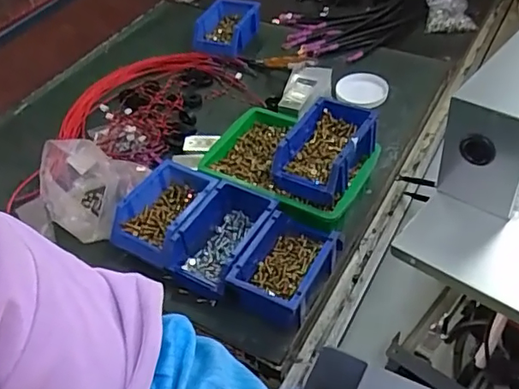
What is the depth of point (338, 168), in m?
0.783
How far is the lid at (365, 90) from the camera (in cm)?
107.0
